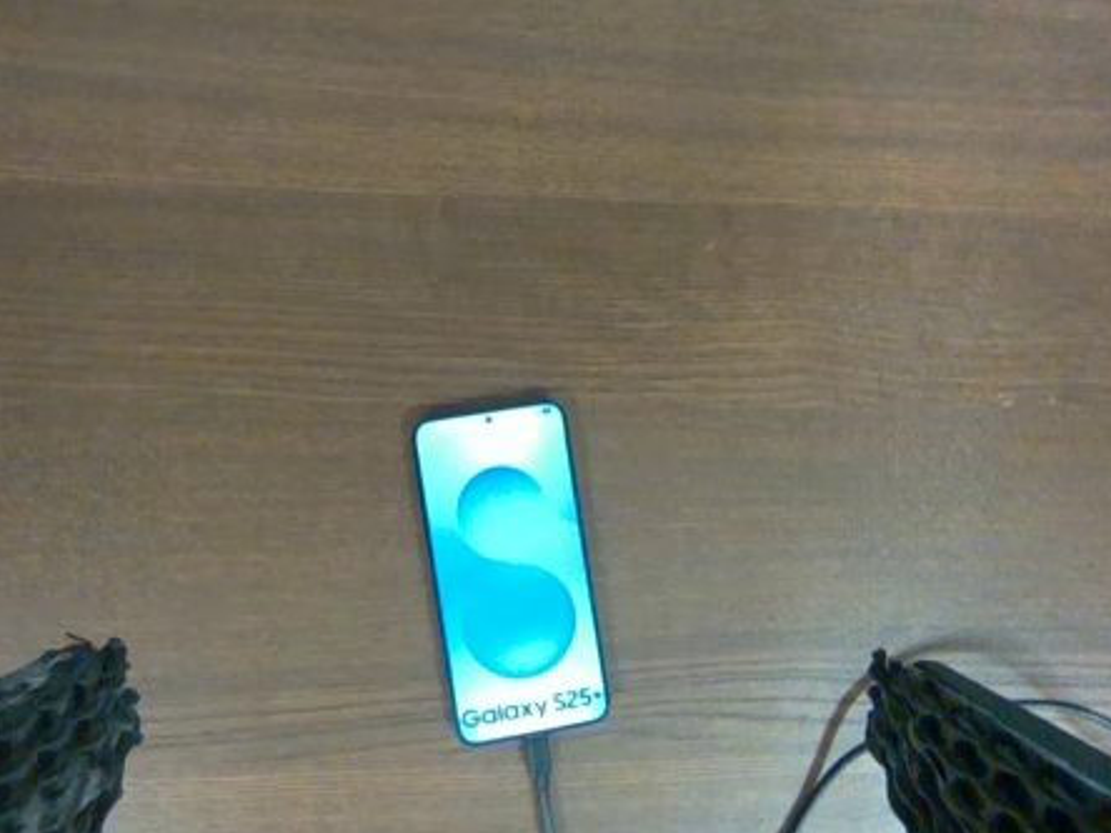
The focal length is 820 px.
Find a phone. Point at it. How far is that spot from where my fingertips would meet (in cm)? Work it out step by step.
Where the fingertips would meet: pixel (511, 696), depth ≈ 9.5 cm
Phone: pixel (499, 486), depth ≈ 39.3 cm
Forward = object depth - fingertip depth = 39.3 - 9.5 = 29.8 cm
Right of the fingertips ≈ -0.9 cm
Down from the fingertips ≈ 0.4 cm
Straight-line distance = √(forward² + right² + down²) = √(29.8² + (-0.9)² + 0.4²) = 29.8 cm
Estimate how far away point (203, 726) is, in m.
0.38
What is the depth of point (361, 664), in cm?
39.0
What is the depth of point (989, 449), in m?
0.43
